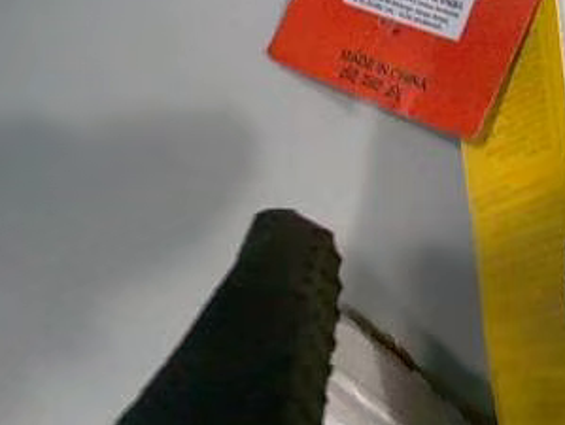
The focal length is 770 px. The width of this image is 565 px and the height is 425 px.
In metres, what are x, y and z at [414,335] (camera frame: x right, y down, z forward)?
(0.031, 0.028, 0.177)

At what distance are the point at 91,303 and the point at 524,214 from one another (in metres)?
0.091

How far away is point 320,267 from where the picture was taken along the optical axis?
0.292 feet

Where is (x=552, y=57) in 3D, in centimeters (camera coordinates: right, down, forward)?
(5.3, -3.1, 14.5)

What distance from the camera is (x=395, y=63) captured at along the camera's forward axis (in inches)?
6.24

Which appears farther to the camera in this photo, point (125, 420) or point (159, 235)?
point (159, 235)

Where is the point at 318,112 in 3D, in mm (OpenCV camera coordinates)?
(8, -23, 177)

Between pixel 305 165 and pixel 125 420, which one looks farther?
pixel 305 165

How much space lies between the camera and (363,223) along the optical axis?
17.7cm

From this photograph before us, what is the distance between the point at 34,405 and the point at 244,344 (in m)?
0.109

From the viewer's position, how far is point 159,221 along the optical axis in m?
0.172

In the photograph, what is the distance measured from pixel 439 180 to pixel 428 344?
0.039 meters

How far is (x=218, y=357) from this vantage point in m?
0.072

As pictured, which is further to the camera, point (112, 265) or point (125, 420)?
point (112, 265)

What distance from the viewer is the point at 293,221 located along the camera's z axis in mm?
96

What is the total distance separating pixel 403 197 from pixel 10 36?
0.298 feet

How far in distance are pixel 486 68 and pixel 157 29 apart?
7.2cm

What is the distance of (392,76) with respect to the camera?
15.9 cm

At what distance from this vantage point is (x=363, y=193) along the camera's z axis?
177 mm

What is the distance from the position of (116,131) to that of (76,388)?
0.054 metres

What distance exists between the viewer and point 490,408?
176 mm
